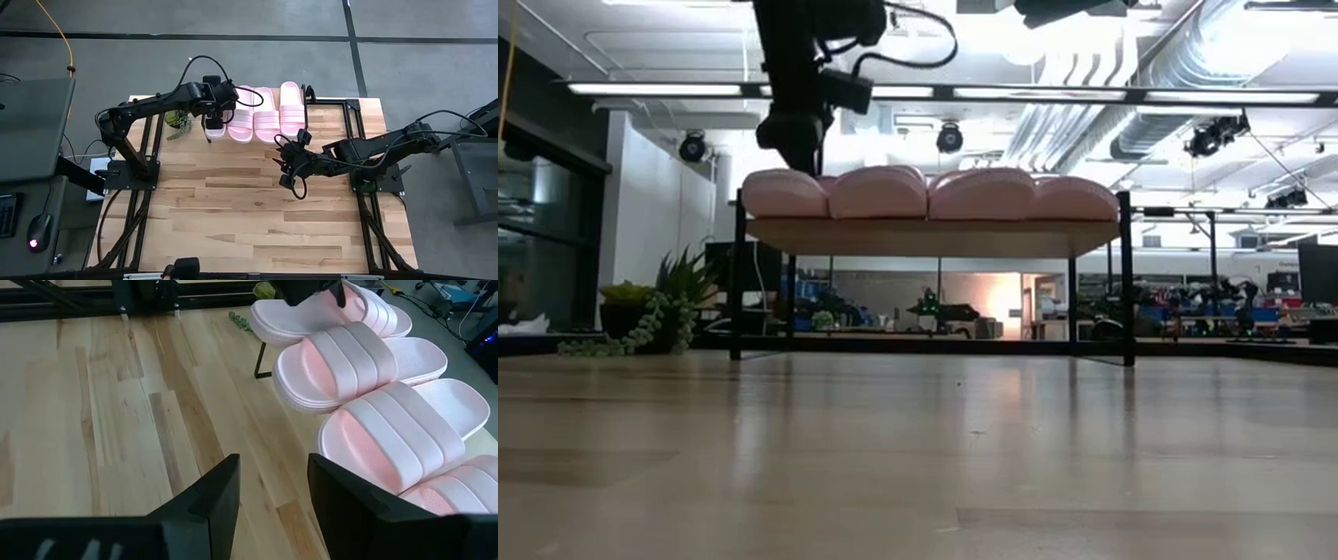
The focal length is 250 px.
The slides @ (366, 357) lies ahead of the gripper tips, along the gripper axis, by 178 mm.
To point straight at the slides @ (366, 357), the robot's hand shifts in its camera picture up.
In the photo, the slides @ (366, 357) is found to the right of the gripper.
